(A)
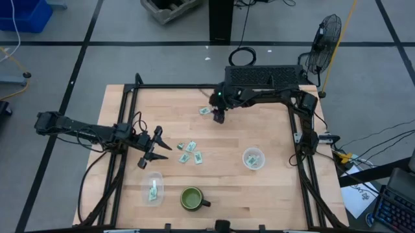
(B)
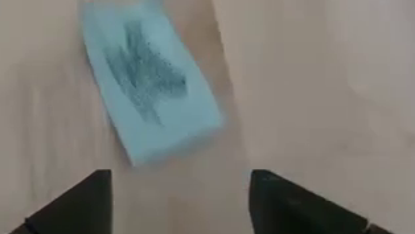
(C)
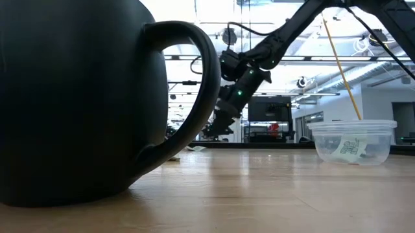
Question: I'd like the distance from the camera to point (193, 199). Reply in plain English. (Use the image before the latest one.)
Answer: Around 14.4 centimetres.

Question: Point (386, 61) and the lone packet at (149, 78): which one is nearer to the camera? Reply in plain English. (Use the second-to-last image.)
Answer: The lone packet at (149, 78) is the nearer one.

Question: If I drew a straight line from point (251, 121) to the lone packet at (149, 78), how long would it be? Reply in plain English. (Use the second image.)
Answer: The distance is about 4.0 centimetres.

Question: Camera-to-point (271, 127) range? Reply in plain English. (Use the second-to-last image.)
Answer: That's 16.0 centimetres.

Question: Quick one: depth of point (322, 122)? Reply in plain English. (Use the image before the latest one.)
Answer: Its depth is about 16.6 centimetres.

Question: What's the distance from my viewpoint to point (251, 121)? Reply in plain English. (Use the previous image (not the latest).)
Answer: About 15.8 centimetres.

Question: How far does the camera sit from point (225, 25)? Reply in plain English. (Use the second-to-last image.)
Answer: That's 16.5 centimetres.

